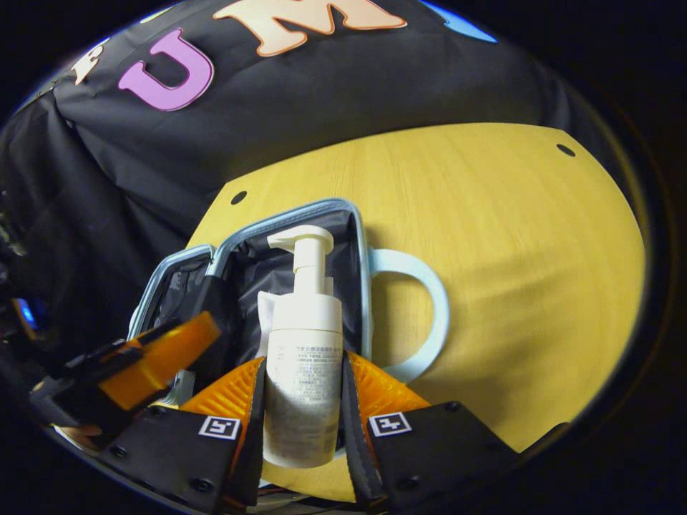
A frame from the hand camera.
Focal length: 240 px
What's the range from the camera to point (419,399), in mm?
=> roughly 86 mm
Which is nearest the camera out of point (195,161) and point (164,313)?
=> point (164,313)
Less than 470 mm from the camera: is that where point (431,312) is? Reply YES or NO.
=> YES
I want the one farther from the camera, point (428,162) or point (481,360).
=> point (428,162)
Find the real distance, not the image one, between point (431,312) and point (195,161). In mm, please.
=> roughly 773 mm
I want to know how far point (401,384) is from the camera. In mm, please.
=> roughly 101 mm
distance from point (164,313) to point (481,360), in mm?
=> roughly 521 mm
